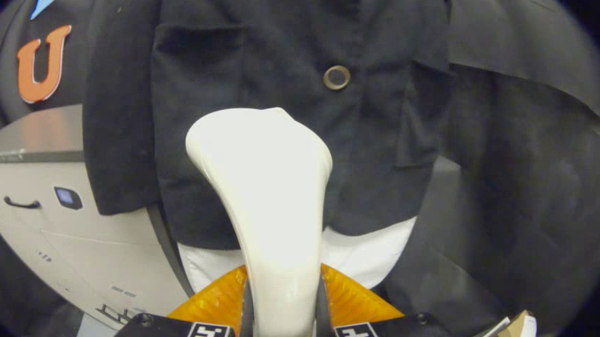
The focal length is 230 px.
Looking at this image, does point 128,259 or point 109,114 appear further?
point 128,259

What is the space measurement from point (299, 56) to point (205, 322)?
221 mm

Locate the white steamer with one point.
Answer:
[267,198]

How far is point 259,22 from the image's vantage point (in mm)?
161

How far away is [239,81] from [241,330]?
0.196m

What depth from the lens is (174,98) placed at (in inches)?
6.66

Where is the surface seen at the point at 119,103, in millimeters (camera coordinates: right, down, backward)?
(-169, -71, -163)

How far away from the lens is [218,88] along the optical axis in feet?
0.579

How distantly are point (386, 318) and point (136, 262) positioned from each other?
36.4 centimetres

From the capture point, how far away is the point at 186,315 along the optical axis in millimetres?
69

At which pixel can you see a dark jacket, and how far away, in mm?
[282,53], 178 mm

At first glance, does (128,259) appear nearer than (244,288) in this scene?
No

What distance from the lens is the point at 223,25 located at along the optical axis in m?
0.156

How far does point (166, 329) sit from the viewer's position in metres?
0.051

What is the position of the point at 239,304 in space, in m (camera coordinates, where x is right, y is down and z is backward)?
(-0.027, 0.071, -0.087)

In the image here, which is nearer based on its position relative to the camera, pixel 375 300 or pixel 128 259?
pixel 375 300

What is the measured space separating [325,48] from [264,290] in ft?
0.715

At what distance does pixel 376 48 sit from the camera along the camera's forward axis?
0.202m

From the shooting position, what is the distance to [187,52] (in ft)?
0.525
